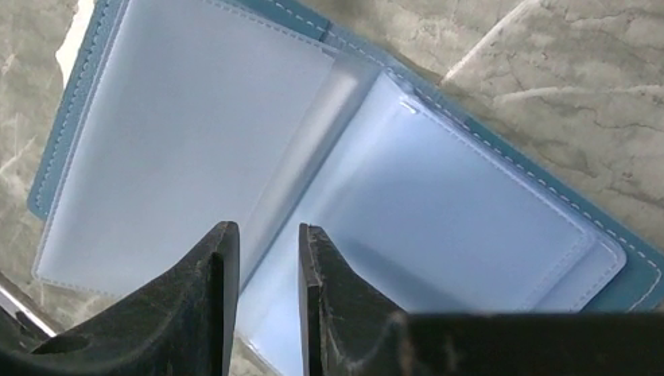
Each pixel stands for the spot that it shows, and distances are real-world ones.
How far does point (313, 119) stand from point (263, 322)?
0.068 metres

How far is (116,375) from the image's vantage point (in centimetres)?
5.0

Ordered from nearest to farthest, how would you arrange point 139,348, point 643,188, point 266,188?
point 139,348
point 643,188
point 266,188

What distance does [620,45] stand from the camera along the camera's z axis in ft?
0.421

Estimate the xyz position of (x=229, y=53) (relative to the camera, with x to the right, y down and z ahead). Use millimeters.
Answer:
(-24, -32, 136)

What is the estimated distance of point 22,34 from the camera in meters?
0.208

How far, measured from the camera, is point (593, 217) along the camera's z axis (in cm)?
13.7

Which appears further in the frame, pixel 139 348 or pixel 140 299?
pixel 140 299

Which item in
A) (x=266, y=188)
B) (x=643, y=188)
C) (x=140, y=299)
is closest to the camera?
(x=140, y=299)

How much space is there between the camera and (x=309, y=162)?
0.521ft

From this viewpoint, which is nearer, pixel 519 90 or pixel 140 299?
pixel 140 299

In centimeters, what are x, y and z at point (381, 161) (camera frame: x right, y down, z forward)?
(1.2, -0.7, 15.0)

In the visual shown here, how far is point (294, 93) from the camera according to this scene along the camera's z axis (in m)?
0.146

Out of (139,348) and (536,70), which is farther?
(536,70)

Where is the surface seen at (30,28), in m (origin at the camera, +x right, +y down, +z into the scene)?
(-0.112, -0.059, 0.206)

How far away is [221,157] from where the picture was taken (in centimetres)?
15.1

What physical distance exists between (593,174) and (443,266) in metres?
0.041

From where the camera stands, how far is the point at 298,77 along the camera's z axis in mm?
144

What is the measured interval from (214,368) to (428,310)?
0.064 metres

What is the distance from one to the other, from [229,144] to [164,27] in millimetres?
35

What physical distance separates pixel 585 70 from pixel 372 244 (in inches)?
2.60

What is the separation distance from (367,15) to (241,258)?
0.079 m

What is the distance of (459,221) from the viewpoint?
0.474 ft
